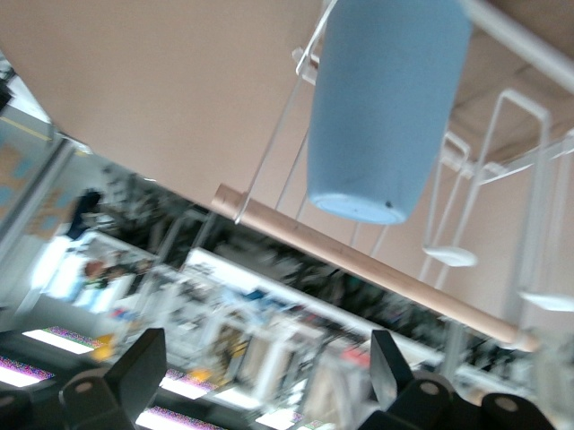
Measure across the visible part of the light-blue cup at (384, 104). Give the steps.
Physical span: about 6.9 cm
Endpoints: (316, 89), (448, 119)
Span in the image = sqrt((448 - 316)^2 + (119 - 89)^2) = 135 px
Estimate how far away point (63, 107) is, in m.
0.640
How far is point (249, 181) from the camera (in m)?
0.635
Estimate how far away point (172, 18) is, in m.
0.332
